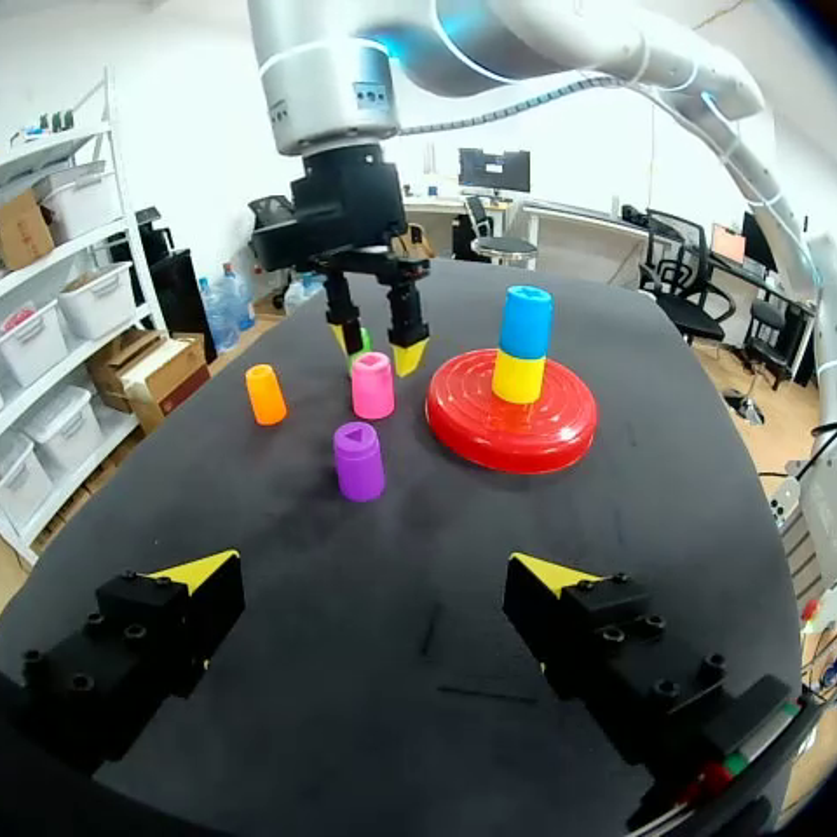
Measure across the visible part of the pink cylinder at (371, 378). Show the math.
Real size ≈ 6.4 cm
Edges: (370, 352), (374, 418)
Size in pixels = √((374 - 370)² + (418 - 352)²) = 66 px
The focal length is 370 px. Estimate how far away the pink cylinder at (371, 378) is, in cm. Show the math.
Distance = focal length · real size / size in pixels = 370 · 6.4 / 66 = 35.9 cm
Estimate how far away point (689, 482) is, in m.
0.265
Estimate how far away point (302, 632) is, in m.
0.200
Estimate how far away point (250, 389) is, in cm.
34.7
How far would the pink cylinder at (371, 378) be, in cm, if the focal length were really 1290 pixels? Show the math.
Distance = focal length · real size / size in pixels = 1290 · 6.4 / 66 = 125.1 cm
